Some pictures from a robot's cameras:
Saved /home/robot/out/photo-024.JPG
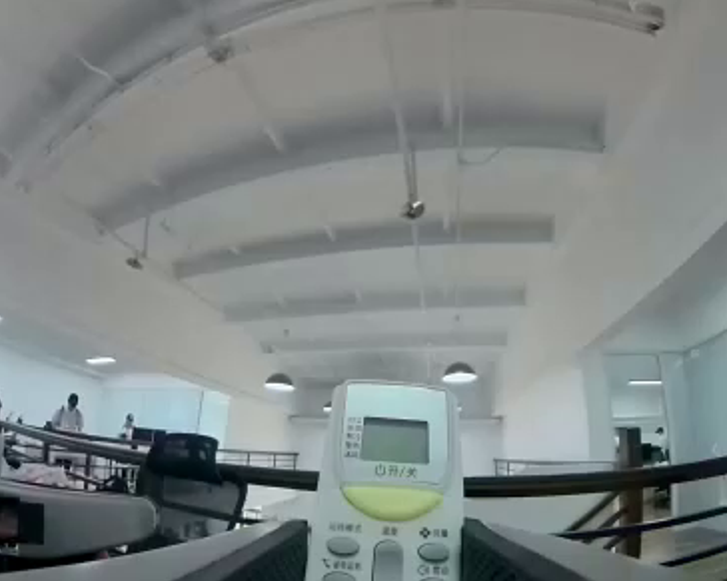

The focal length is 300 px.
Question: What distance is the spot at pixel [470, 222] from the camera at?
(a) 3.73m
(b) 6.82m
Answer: a

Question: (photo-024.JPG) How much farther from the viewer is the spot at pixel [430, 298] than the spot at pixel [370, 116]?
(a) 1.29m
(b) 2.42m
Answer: b

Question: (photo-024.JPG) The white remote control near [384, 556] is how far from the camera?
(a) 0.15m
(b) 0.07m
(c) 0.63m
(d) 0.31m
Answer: b

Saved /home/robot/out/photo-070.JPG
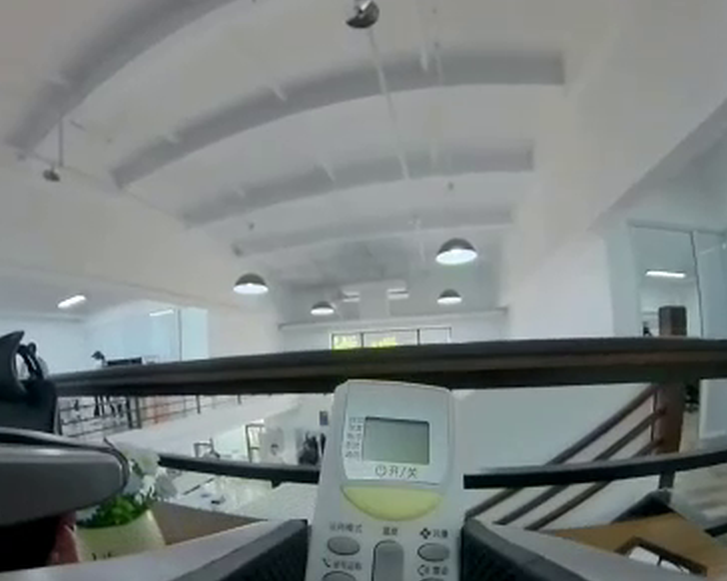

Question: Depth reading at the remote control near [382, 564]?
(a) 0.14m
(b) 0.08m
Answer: b

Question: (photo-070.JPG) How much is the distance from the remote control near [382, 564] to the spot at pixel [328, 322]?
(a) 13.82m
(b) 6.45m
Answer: b

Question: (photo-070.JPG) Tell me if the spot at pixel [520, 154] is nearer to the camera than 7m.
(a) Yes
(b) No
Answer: a

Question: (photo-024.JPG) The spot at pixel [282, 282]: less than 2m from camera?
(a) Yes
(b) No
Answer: b

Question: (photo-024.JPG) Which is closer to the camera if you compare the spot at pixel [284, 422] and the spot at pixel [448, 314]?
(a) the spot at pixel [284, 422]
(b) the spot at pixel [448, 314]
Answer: b

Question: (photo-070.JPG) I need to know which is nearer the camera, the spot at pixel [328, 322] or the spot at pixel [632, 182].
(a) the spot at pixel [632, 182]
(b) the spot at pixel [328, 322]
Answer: a

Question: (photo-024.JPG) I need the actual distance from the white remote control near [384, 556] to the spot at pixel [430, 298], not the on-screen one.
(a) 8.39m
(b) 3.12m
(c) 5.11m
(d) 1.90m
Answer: c

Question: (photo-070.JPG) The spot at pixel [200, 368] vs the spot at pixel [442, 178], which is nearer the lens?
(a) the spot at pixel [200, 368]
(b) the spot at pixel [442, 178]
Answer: a

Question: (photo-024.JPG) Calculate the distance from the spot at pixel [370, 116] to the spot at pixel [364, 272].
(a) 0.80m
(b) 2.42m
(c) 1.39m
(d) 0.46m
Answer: b

